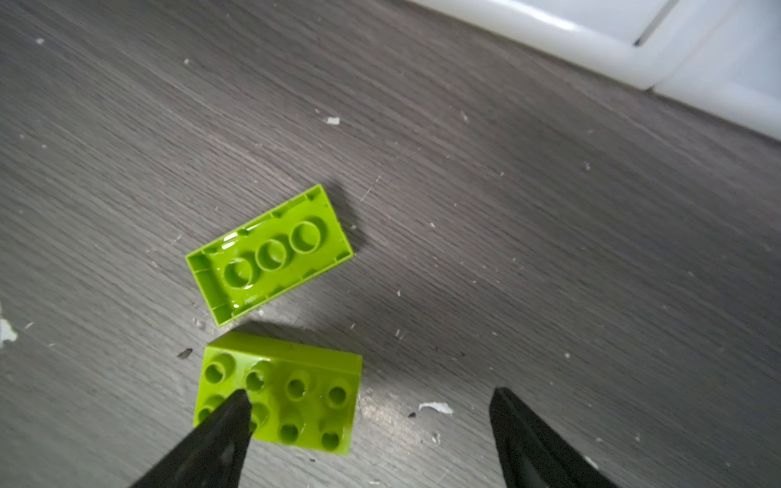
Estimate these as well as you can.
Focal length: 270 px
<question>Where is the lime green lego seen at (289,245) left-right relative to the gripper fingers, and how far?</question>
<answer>Something like 3.6 cm left.</answer>
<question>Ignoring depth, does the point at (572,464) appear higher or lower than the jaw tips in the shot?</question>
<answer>In the shot, the point at (572,464) appears lower than the jaw tips.</answer>
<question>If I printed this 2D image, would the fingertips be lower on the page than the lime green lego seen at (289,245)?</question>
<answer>Yes.</answer>
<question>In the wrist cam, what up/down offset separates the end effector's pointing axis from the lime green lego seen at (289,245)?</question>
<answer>Roughly 3.4 cm up.</answer>
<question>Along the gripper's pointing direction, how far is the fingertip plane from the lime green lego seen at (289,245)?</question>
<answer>4.6 cm from the fingertips.</answer>
